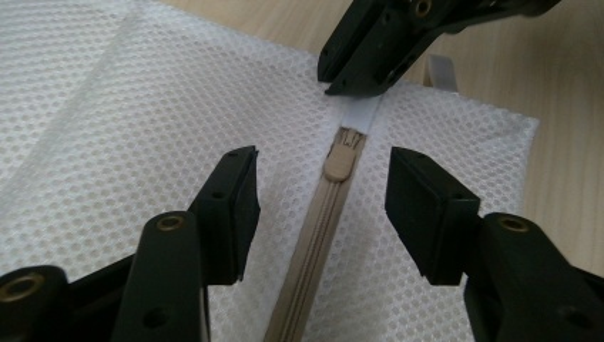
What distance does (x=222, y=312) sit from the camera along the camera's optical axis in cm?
10.9

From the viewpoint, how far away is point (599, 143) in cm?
15.0

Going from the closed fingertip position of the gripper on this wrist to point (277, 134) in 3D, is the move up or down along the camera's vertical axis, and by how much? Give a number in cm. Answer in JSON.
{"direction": "up", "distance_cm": 2.2}

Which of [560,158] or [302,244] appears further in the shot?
[560,158]

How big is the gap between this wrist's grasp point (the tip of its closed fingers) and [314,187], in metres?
0.02

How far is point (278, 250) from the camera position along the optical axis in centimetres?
11.8

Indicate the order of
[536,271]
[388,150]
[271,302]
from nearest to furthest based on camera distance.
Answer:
[536,271] → [271,302] → [388,150]

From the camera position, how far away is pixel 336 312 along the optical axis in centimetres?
11.2

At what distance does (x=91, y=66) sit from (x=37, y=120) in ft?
0.10

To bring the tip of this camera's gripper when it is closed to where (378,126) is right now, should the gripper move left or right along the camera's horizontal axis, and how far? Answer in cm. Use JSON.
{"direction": "right", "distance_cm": 2.5}

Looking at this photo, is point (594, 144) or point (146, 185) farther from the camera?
point (594, 144)

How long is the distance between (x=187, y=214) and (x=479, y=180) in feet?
0.41

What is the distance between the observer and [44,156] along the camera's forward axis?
123 millimetres

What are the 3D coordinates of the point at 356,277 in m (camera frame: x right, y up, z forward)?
(0.021, -0.040, 0.116)

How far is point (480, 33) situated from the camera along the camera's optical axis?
17.0 cm

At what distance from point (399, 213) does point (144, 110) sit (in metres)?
0.11

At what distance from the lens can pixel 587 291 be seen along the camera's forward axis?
5.1 cm

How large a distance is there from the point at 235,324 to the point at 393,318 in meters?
0.06

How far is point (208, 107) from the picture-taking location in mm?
137

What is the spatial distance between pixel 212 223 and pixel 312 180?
6.6 centimetres

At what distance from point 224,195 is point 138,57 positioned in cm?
10.8

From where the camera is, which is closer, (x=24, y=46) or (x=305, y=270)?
(x=305, y=270)

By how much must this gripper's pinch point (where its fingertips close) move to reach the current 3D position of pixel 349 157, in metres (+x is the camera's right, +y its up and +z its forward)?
(0.011, 0.012, 0.022)

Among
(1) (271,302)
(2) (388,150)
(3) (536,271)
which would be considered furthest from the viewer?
(2) (388,150)

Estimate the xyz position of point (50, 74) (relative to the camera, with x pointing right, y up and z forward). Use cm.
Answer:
(-11.1, 4.2, 13.6)

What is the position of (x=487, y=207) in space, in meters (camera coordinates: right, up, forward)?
(0.081, -0.016, 0.132)

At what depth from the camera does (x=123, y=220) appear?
11.6 centimetres
